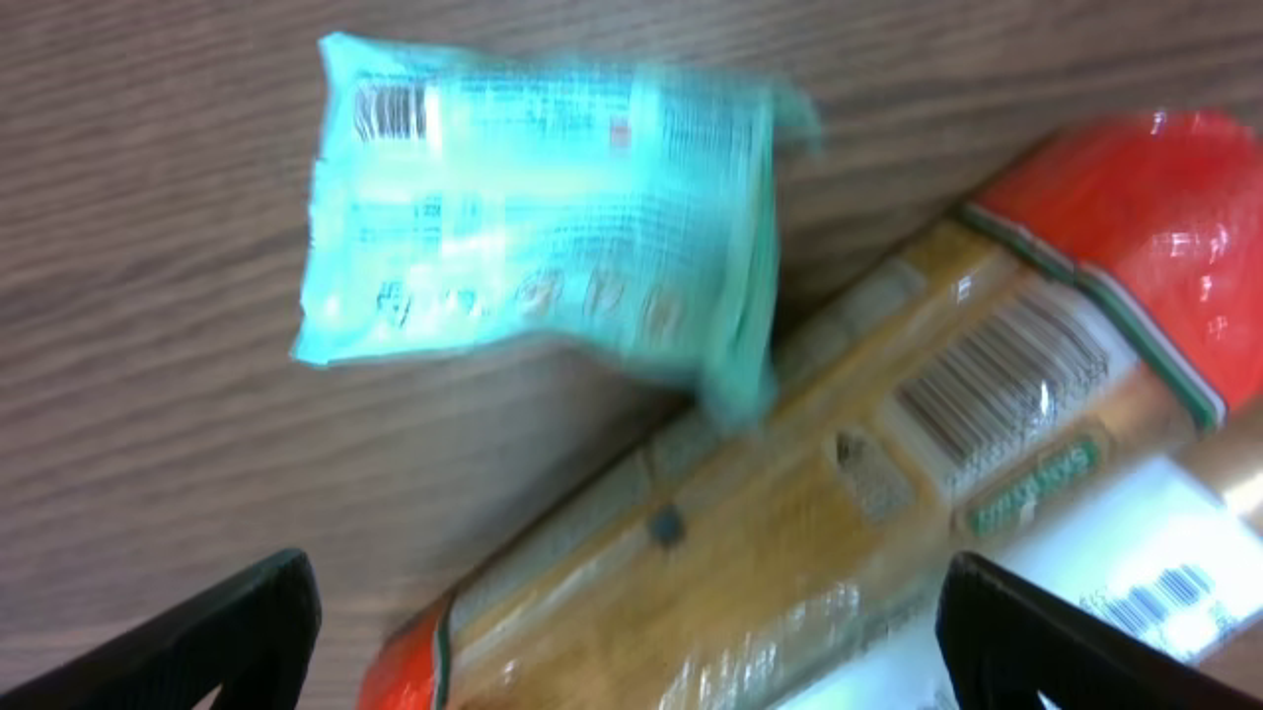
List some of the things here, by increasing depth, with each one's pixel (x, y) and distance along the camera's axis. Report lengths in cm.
1. brown plastic food package: [973, 387], 12.7 cm
2. light blue plastic packet: [462, 200], 15.3 cm

